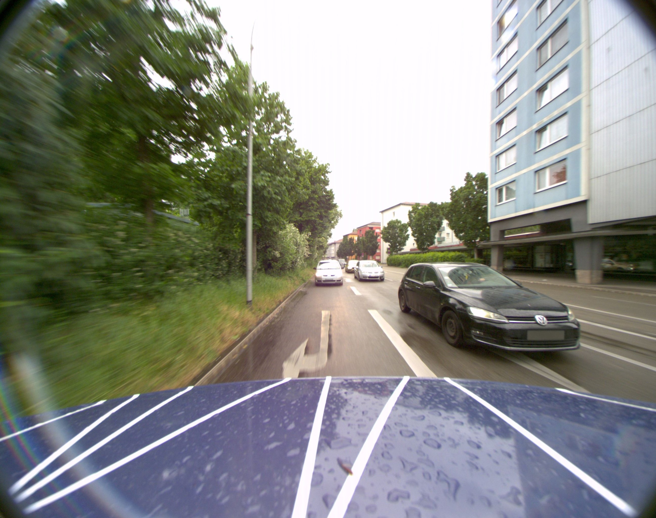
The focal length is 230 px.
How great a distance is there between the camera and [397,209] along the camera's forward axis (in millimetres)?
59246

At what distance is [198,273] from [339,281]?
8831 mm

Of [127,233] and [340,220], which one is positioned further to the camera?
[340,220]

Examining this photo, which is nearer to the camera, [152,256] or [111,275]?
[111,275]

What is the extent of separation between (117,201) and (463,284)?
25.1 ft

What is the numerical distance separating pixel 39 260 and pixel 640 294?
732 inches

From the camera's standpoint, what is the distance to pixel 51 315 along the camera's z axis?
288 cm

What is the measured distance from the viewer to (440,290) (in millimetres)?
4803

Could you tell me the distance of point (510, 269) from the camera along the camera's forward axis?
23.6 m

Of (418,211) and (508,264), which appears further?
(418,211)

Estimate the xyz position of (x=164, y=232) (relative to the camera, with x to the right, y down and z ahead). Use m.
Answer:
(-4.29, -0.75, 5.98)

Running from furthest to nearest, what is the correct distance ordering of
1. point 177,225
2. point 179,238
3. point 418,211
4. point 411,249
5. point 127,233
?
point 411,249 > point 418,211 > point 177,225 > point 179,238 > point 127,233

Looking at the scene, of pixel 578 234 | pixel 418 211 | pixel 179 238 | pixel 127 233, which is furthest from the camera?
pixel 418 211

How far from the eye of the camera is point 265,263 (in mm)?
12776

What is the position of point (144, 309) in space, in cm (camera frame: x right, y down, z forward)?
(-364, 95, 452)

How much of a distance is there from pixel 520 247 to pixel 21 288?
2866 centimetres

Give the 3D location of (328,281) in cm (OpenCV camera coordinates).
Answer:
(-5, 116, 1324)

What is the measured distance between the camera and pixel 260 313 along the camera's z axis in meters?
6.23

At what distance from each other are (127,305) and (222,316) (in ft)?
5.46

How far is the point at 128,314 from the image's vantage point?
4.17 m

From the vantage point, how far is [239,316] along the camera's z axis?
5.34 metres

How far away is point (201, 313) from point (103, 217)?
2260 mm

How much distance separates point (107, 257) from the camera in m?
3.89
